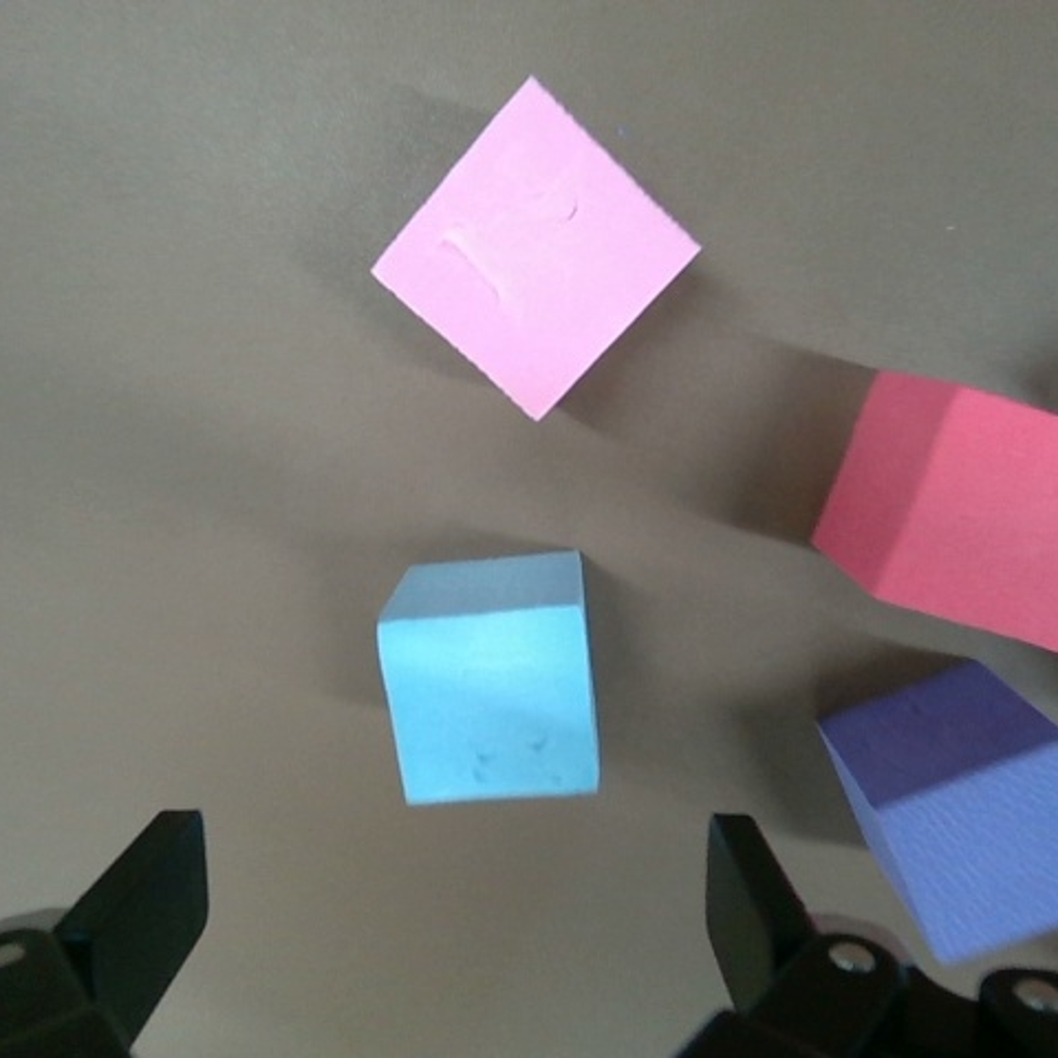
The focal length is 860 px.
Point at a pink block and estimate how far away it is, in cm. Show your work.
Location: (538, 252)
Edges: (450, 341), (615, 163)
Size in pixels = sqrt((615 - 450)**2 + (341 - 163)**2) = 243 px
True size ~ 6.1 cm
Distance from the camera = focal length * true size / size in pixels = 860 * 6.1 / 243 = 21.6 cm
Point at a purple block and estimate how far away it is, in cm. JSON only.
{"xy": [970, 792], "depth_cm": 25.1}
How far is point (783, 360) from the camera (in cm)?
28.0
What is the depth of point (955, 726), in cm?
27.5
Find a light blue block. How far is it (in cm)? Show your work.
Location: (486, 651)
Edges: (386, 689), (590, 671)
Size in pixels = sqrt((590 - 386)**2 + (689 - 671)**2) = 205 px
True size ~ 6.0 cm
Distance from the camera = focal length * true size / size in pixels = 860 * 6.0 / 205 = 25.2 cm
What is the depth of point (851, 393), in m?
0.28
